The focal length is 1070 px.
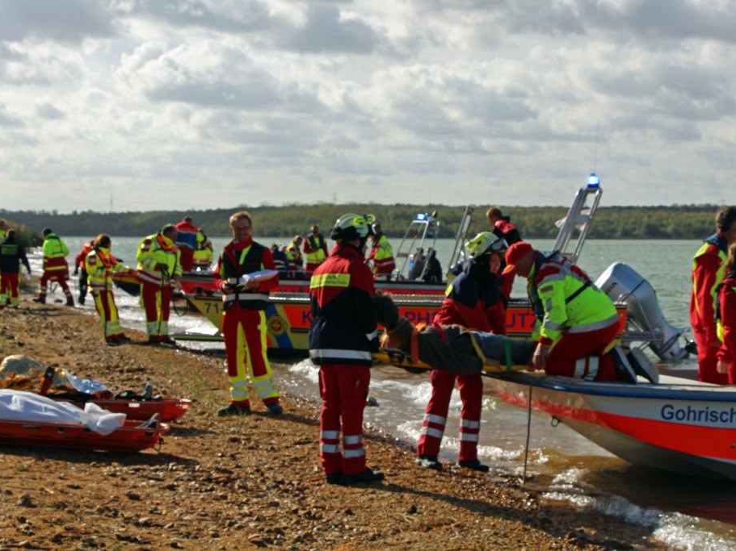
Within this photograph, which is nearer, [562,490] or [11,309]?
[562,490]

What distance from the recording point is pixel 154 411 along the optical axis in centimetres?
850

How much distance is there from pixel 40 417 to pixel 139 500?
149 cm

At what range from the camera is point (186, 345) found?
57.9 feet

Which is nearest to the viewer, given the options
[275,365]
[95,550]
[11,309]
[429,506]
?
[95,550]

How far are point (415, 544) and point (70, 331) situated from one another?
1360 centimetres

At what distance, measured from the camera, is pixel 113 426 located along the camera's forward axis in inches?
297

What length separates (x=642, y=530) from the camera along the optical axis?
738cm

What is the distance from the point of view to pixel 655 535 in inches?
286

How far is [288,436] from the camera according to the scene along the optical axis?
29.9 feet

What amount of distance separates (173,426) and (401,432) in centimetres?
273

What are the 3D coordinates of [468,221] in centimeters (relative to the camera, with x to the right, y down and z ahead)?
(189, -102, 2011)

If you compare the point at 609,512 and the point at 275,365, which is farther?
the point at 275,365

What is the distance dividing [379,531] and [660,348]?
10.6m

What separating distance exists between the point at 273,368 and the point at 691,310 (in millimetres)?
7371

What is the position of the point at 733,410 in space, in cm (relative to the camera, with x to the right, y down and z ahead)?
(281, 104, 819)

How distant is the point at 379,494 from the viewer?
7.11 metres

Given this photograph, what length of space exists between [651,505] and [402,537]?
2.80 metres

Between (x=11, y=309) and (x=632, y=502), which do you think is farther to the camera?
(x=11, y=309)

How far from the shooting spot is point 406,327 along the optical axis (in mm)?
7731

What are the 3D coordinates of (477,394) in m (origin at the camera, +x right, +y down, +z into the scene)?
(0.87, 0.95, 8.50)

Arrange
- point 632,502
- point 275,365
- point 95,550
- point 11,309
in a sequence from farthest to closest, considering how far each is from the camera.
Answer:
1. point 11,309
2. point 275,365
3. point 632,502
4. point 95,550

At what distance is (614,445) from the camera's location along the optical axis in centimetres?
876
